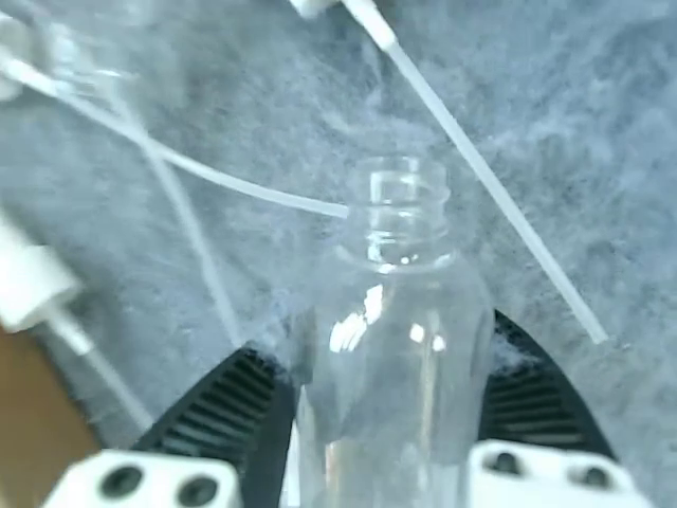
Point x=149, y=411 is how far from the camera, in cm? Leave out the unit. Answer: 17.0
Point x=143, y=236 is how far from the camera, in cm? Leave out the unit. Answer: 14.7
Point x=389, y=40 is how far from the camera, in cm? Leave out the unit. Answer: 11.5
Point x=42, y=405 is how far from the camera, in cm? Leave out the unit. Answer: 16.3
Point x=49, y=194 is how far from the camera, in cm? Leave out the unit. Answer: 14.8
